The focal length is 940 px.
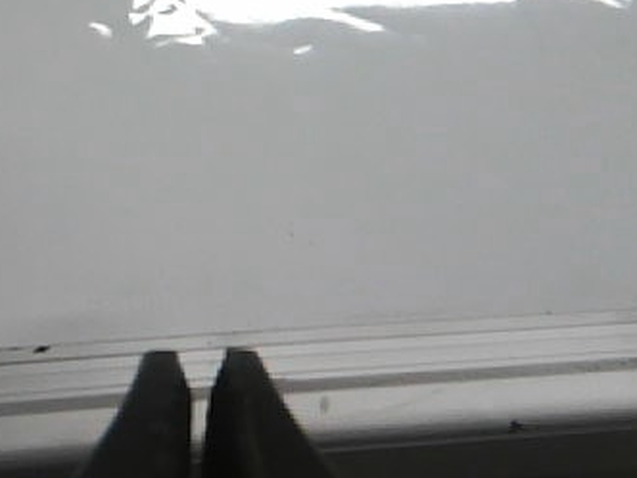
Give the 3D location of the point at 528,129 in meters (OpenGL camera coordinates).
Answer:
(0.041, 0.022, -0.194)

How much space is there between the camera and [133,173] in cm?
17.5

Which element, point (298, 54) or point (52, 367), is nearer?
point (52, 367)

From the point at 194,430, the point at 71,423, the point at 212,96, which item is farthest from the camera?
the point at 212,96

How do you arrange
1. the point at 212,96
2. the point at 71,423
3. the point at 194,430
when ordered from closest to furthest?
the point at 194,430
the point at 71,423
the point at 212,96

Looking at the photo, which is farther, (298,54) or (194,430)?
(298,54)

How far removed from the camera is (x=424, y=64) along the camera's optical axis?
192 mm

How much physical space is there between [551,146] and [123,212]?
8.5 centimetres

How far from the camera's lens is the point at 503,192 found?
19.0 centimetres

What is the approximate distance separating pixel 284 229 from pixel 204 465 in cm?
7.5

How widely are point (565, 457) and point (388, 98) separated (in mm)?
73

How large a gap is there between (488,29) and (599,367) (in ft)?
0.225

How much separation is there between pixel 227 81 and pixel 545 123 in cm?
6.4

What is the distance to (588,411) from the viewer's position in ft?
0.590

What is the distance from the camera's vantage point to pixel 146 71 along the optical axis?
17.9 centimetres

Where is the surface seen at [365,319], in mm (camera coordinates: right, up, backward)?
(9, -15, -181)

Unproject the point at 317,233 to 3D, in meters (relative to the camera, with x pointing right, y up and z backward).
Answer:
(0.000, 0.001, -0.181)

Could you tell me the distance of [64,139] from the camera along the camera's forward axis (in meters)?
0.173

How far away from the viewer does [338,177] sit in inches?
7.23

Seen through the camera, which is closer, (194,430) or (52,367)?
(194,430)

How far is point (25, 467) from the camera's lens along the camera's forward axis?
0.511 feet

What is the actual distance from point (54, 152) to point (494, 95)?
0.088 meters

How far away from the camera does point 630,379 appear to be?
185 mm
